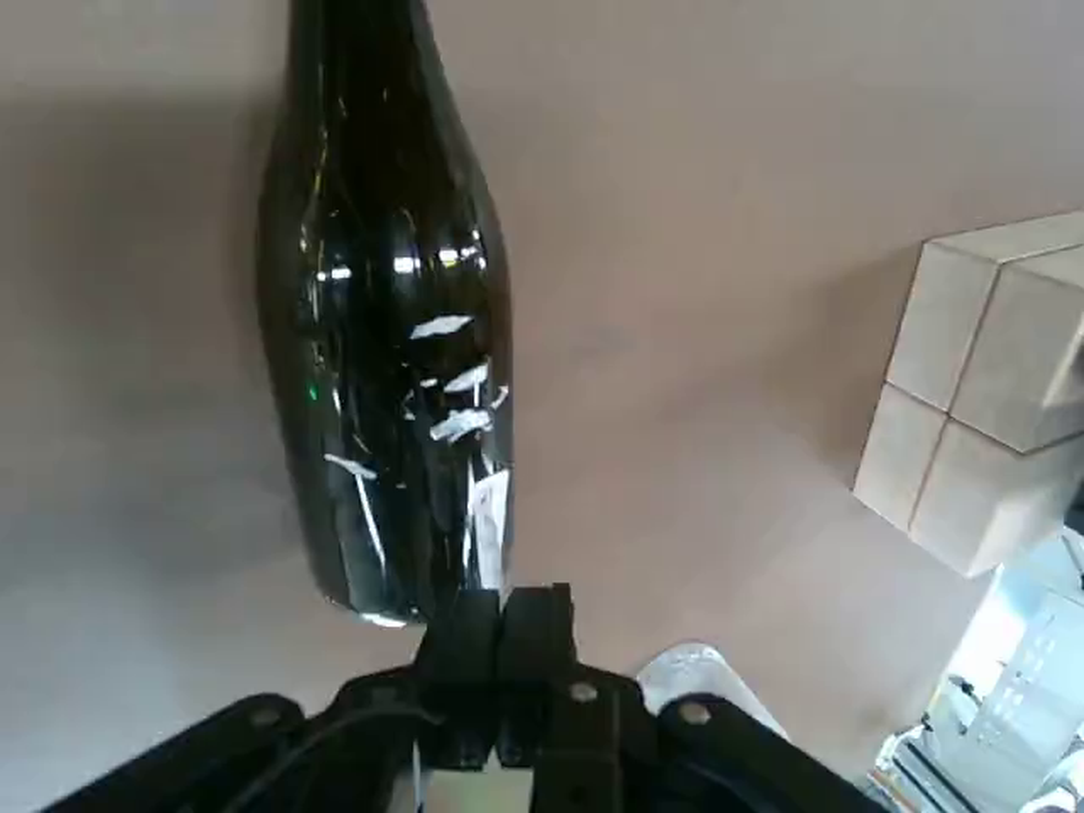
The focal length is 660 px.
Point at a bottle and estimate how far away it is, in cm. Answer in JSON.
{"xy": [381, 266], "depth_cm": 18.8}
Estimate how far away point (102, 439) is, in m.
0.245
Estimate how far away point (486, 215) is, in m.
0.206
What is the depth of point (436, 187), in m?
0.191
